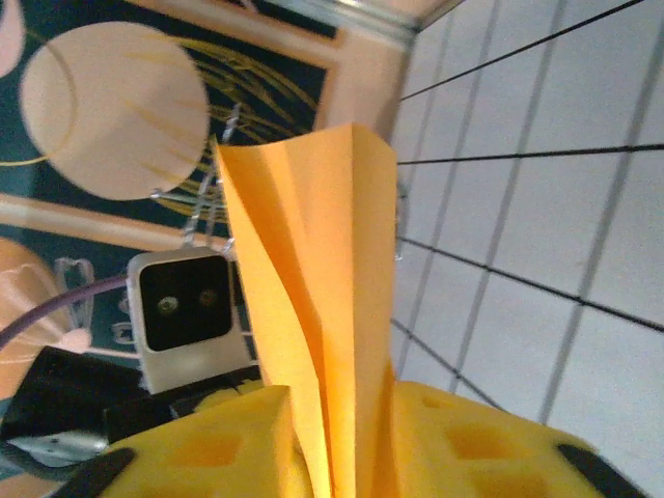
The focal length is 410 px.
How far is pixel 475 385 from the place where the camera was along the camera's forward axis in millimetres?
347

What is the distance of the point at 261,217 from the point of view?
110mm

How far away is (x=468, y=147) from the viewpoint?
427 millimetres

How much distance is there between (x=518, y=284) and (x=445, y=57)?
1.096 ft

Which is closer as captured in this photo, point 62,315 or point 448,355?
point 448,355

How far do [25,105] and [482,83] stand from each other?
1.979 feet

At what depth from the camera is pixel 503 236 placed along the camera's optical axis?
0.349m

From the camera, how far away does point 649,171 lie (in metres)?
0.240

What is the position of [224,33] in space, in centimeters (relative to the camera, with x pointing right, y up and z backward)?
(-16.1, 33.1, -61.3)

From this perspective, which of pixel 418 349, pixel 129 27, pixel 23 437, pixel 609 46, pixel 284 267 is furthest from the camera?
pixel 129 27

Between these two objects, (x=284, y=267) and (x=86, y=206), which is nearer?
(x=284, y=267)

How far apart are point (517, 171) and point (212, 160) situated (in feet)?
1.515

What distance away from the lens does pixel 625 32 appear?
0.274 metres

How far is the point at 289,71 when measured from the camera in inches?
25.59

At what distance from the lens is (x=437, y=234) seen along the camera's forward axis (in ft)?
1.484

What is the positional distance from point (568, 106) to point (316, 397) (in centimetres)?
31.0

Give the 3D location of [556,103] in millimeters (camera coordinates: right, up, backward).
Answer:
(178, 119, -321)
